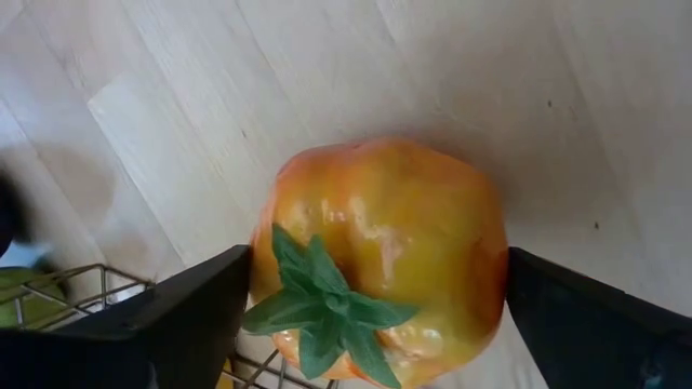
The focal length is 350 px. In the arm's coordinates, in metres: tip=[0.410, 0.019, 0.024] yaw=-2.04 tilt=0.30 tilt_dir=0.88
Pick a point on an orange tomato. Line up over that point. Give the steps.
Orange tomato: pixel (381, 254)
Going straight down, the gripper lands at: (381, 258)
Gap right in the picture: about 0.004 m
Gap up in the picture: about 0.012 m
Picture right, in the arm's axes = (cos(yaw), sin(yaw)) = (cos(-2.04), sin(-2.04)) = (-0.452, -0.892)
Picture up, in the arm's axes = (-sin(yaw), cos(yaw)) = (0.892, -0.452)
Move = gap right * picture right + gap up * picture up = 0.004 * (-0.452, -0.892) + 0.012 * (0.892, -0.452) = (0.009, -0.009) m
Goal = tip + move = (0.410, 0.019) + (0.009, -0.009) = (0.419, 0.010) m
Length of the move = sqrt(0.009^2 + (-0.009)^2) = 0.013 m
Lined up already (within 0.02 m)? 0.013 < 0.02, so yes
